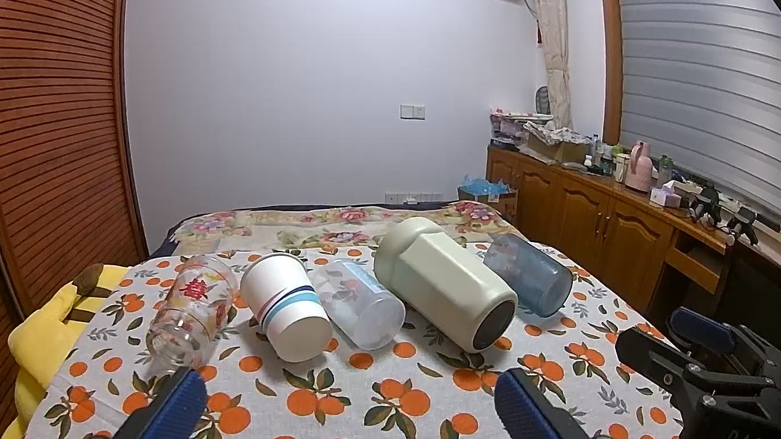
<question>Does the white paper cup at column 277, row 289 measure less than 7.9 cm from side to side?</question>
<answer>Yep.</answer>
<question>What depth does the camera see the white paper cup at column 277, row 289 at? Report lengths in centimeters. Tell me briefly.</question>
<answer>Looks like 29.1 cm.</answer>
